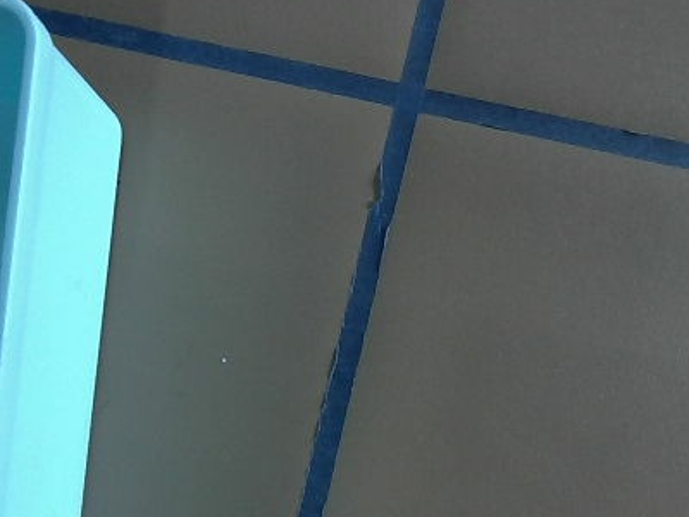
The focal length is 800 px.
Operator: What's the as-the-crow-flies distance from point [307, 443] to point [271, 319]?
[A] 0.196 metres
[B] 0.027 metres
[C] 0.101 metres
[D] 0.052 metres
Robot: [D] 0.052 metres
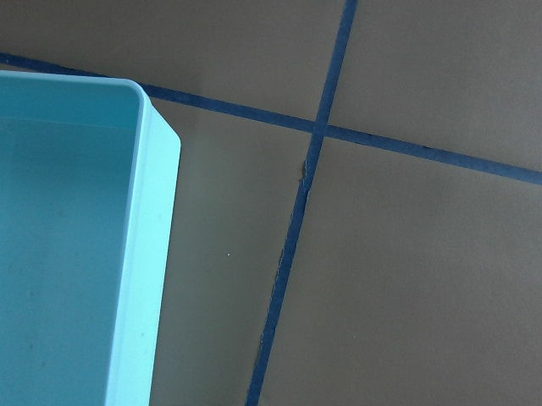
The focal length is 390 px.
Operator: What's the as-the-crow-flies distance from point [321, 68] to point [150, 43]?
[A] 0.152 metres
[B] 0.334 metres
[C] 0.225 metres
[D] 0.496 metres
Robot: [A] 0.152 metres
